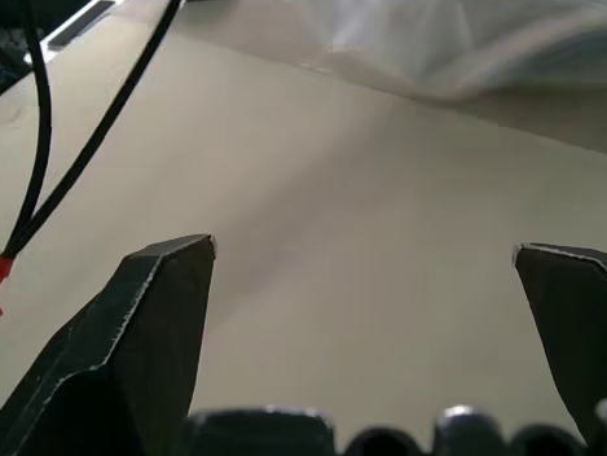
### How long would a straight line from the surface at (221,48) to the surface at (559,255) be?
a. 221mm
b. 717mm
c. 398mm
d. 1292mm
c. 398mm

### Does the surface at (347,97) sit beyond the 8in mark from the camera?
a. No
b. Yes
b. Yes

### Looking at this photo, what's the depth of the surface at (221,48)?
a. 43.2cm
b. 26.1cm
a. 43.2cm

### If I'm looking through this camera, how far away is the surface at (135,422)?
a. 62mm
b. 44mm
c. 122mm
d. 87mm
a. 62mm

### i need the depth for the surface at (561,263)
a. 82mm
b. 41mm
a. 82mm

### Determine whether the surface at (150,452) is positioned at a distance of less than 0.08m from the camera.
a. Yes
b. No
a. Yes

